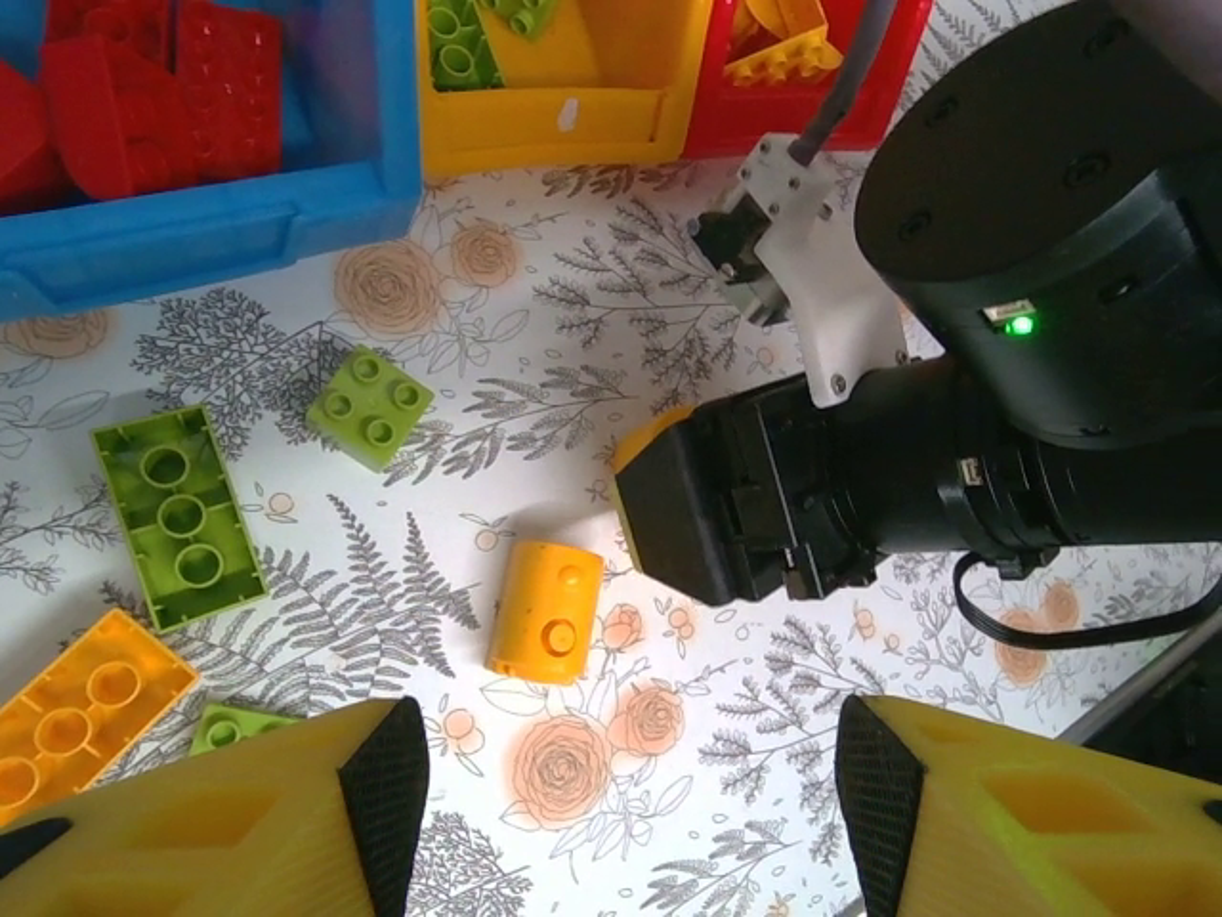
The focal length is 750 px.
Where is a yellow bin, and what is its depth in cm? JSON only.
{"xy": [600, 90], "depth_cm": 28.7}
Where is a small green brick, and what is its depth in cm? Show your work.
Location: (371, 405)
Edges: (340, 448), (398, 370)
Span in the image = sqrt((398 - 340)**2 + (448 - 370)**2) = 97 px
True span ~ 3.4 cm
Depth = focal length * true span / span in the image = 750 * 3.4 / 97 = 26.3 cm
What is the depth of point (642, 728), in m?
0.296
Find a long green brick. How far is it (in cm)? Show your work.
Location: (172, 491)
Edges: (147, 419), (212, 613)
Span in the image = sqrt((212 - 147)**2 + (613 - 419)**2) = 205 px
True span ~ 6.2 cm
Depth = focal length * true span / span in the image = 750 * 6.2 / 205 = 22.7 cm
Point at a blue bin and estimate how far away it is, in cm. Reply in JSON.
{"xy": [346, 191], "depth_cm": 22.7}
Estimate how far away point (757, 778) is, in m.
0.313
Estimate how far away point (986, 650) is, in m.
0.381
